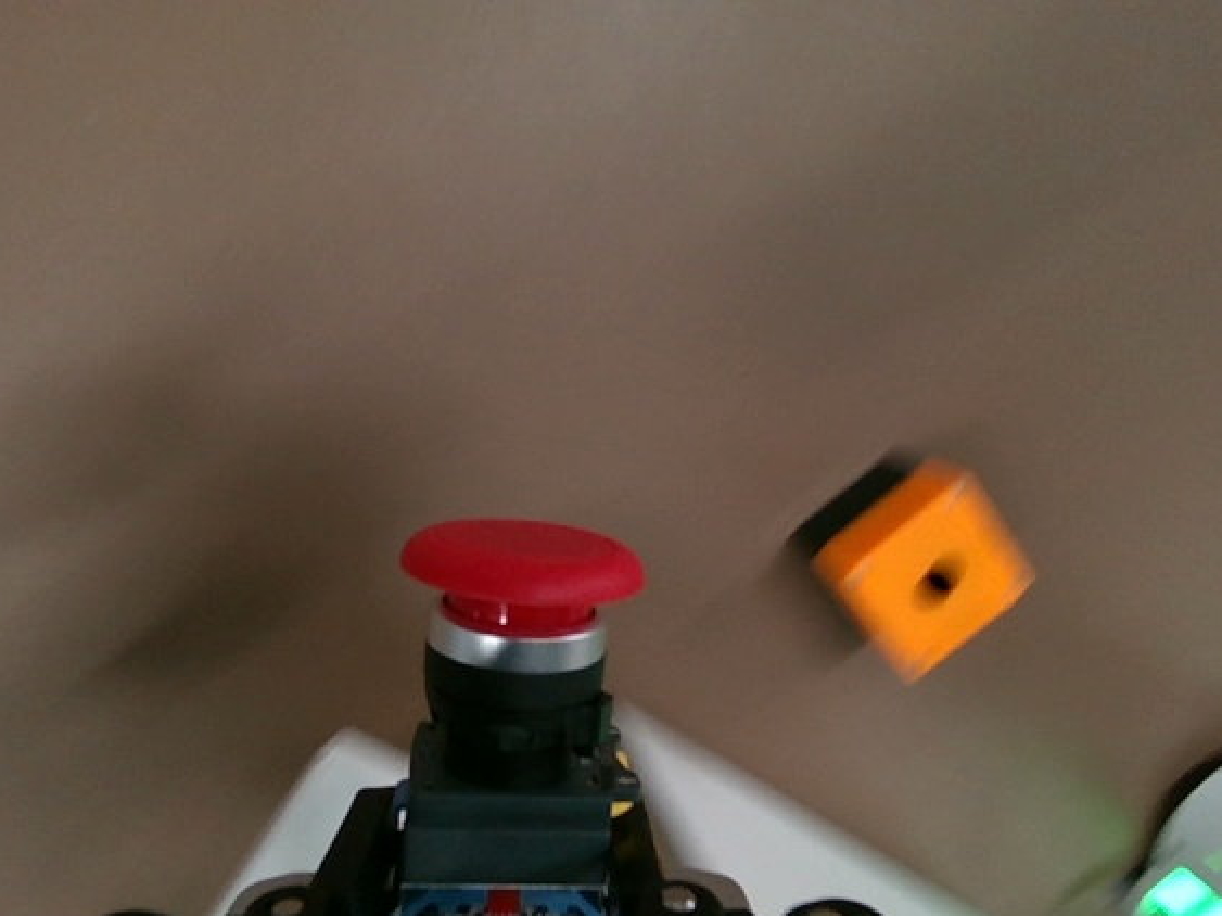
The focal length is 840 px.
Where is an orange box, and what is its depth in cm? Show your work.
Position in the image: (927, 565)
Edges: (875, 500), (978, 632)
Size in the image = sqrt((978 - 875)**2 + (632 - 500)**2) = 167 px
Real size ~ 8.7 cm
Depth = focal length * real size / size in the image = 840 * 8.7 / 167 = 43.8 cm
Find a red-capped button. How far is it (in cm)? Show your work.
Position in the image: (513, 576)
Edges: (415, 577), (643, 577)
Size in the image = 643 - 415 = 228 px
Real size ~ 3.6 cm
Depth = focal length * real size / size in the image = 840 * 3.6 / 228 = 13.3 cm
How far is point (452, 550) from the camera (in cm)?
13.2
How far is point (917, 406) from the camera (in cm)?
45.0
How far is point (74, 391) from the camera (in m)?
0.379
